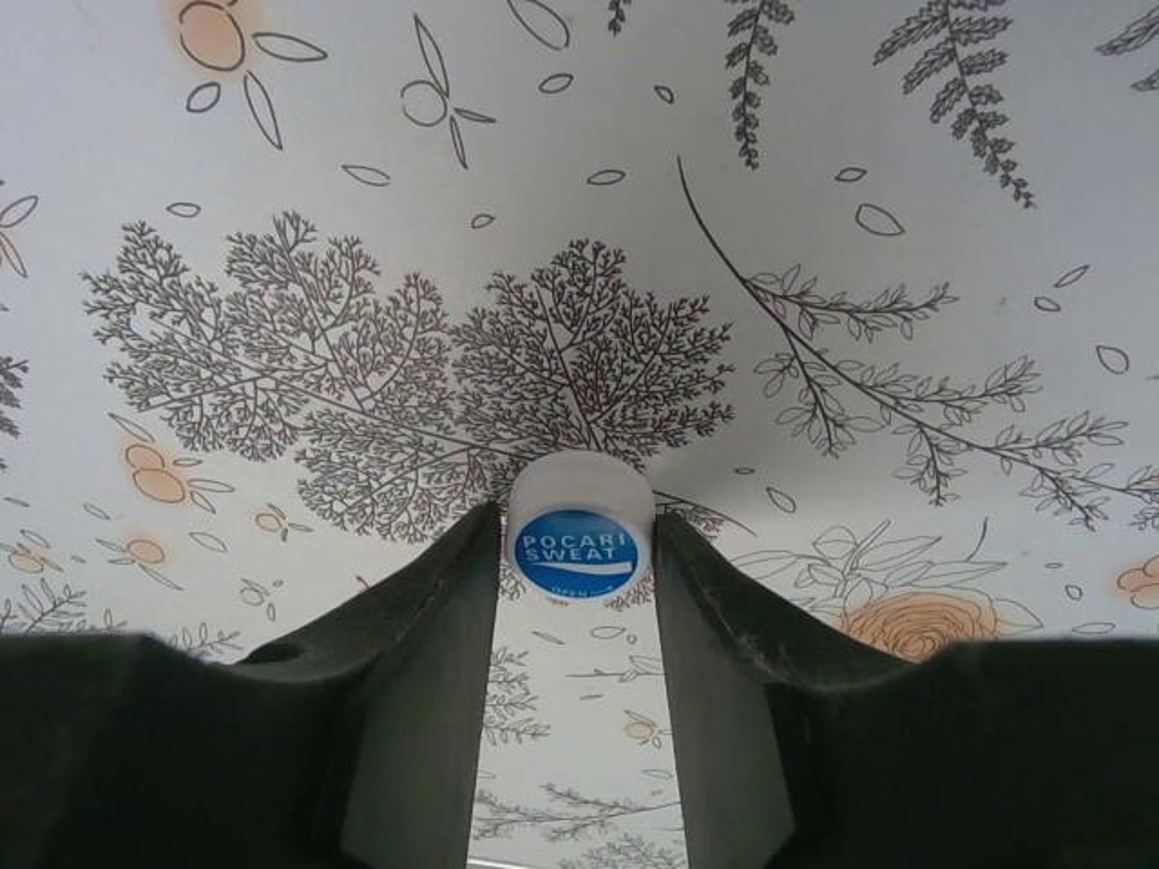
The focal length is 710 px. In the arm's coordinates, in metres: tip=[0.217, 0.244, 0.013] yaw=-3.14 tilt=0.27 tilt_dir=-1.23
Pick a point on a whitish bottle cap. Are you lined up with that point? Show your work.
Whitish bottle cap: pixel (582, 515)
Where the gripper would land: (574, 523)
Offset right in the image ≈ 0.002 m
Offset up in the image ≈ 0.012 m
Image right, in the arm's axes = (cos(yaw), sin(yaw)) = (cos(-3.14), sin(-3.14)) = (-1.000, -0.002)
Image up, in the arm's axes = (-sin(yaw), cos(yaw)) = (0.002, -1.000)
Move = offset right × image right + offset up × image up = 0.002 × (-1.000, -0.002) + 0.012 × (0.002, -1.000) = (-0.002, -0.012) m
Goal = tip + move = (0.217, 0.244) + (-0.002, -0.012) = (0.215, 0.232) m
Length of the move = √((-0.002)² + (-0.012)²) = 0.012 m
Lined up (within 0.02 m)? 0.012 < 0.02, so yes
